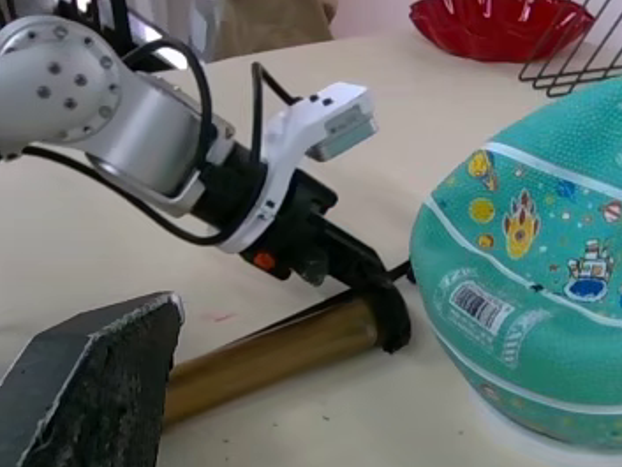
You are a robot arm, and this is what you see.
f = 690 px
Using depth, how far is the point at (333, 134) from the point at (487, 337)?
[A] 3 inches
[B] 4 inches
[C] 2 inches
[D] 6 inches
[D] 6 inches
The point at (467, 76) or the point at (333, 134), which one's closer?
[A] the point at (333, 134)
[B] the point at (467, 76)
[A] the point at (333, 134)
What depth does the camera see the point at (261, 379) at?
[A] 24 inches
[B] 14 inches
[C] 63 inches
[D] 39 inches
[B] 14 inches
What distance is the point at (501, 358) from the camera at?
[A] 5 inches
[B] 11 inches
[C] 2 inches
[B] 11 inches
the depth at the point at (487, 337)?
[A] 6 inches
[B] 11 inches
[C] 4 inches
[B] 11 inches
